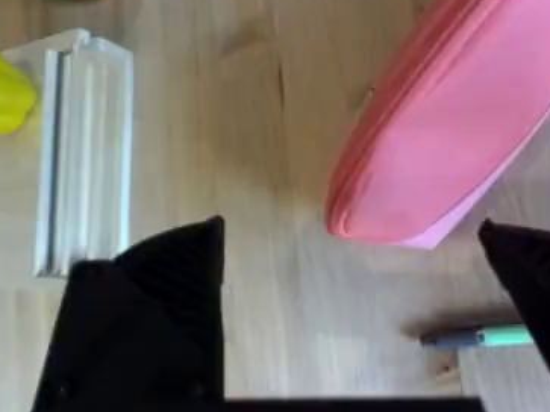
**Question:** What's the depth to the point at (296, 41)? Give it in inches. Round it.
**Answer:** approximately 15 inches

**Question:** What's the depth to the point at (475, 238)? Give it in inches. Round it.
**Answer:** approximately 13 inches

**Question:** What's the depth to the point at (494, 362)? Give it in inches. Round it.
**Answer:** approximately 13 inches

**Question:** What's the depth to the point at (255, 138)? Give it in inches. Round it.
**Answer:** approximately 15 inches

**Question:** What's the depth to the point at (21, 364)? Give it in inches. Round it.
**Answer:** approximately 18 inches

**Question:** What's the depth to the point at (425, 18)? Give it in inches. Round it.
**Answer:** approximately 10 inches

